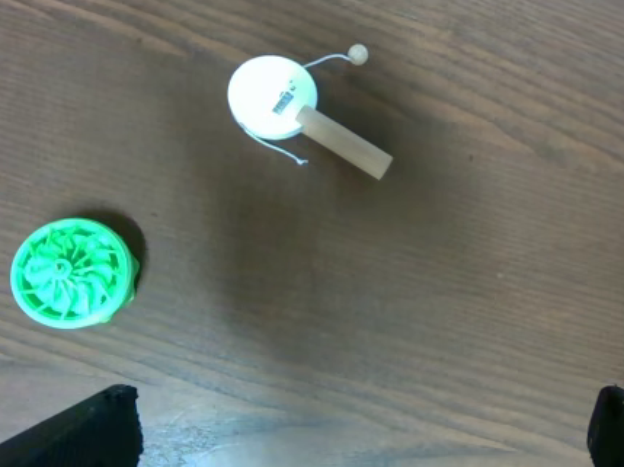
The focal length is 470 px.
- forward fingertip travel left to the ribbed green plastic disc: 121 millimeters.
- required lateral move for the ribbed green plastic disc: Left.
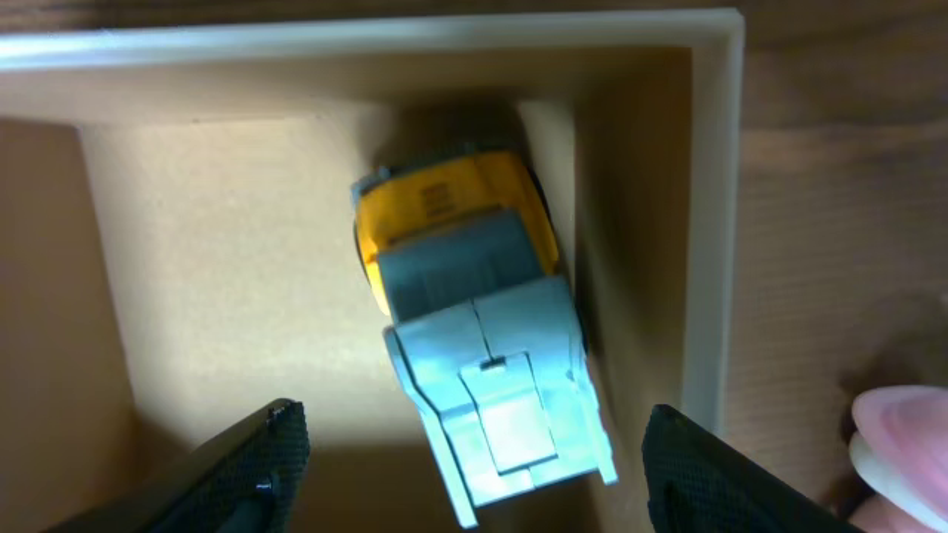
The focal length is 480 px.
- forward fingertip travel left to the white-walled container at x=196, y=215: 100 millimeters.
- required lateral move for the white-walled container: Left.
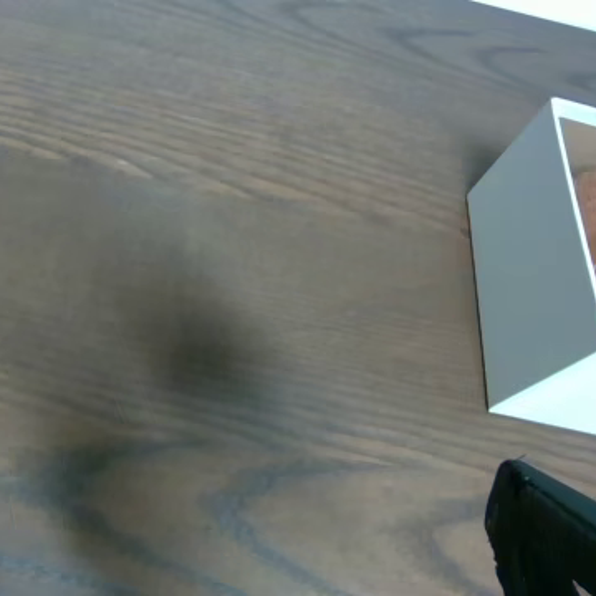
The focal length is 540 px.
- forward fingertip travel left to the white-walled container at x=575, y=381: 169 millimeters.
- required lateral move for the white-walled container: Right.
